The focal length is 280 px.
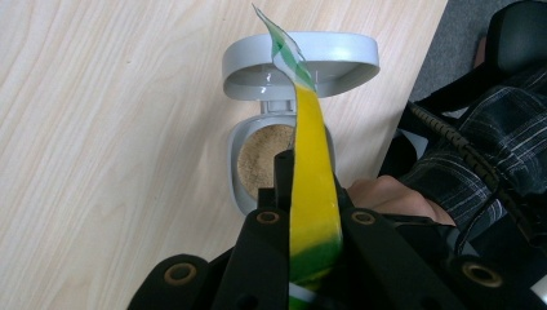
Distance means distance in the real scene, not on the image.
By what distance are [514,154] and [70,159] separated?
1.302ft

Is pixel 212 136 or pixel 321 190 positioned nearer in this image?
pixel 321 190

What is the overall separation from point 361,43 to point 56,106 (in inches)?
10.72

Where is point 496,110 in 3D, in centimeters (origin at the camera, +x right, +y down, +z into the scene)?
(21.2, -4.3, 26.5)

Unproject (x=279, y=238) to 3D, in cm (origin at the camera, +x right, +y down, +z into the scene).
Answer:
(0.1, 2.0, 6.7)

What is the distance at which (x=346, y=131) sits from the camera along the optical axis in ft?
0.99

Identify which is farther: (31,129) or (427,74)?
(427,74)

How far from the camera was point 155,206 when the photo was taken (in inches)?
10.68

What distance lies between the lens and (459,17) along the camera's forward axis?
3.475 ft

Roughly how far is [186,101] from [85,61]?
95mm

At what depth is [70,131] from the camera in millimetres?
255

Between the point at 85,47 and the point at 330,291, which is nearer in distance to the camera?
the point at 330,291

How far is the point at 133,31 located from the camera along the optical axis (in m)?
0.26

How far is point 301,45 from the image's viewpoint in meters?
0.09

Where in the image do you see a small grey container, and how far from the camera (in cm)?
(235, 160), 18.9 cm

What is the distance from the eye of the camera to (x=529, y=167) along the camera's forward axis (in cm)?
23.9

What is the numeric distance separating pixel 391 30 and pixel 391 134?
11.6 centimetres

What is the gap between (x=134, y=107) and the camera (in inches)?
10.39
